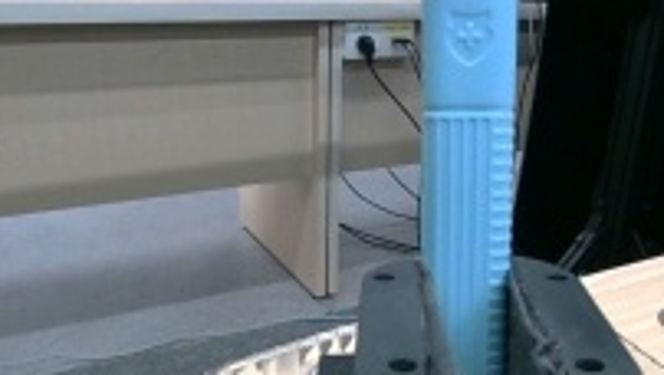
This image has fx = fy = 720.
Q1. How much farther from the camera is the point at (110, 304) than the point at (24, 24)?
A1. 0.46 m.

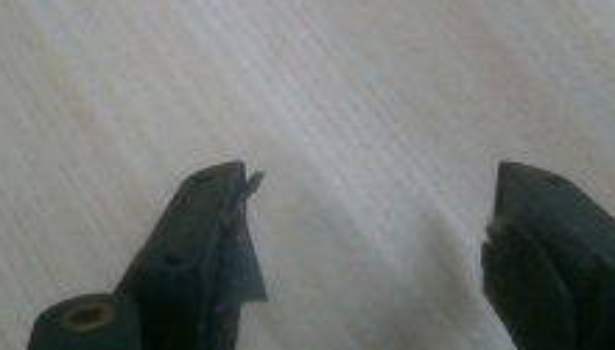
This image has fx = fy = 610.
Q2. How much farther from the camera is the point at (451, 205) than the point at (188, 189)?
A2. 0.04 m.

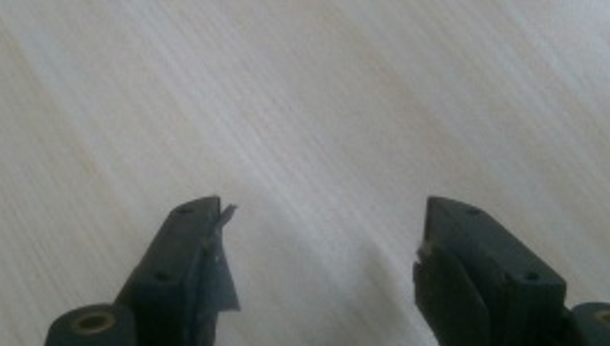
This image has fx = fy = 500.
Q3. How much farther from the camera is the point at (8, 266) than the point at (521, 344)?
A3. 0.04 m.

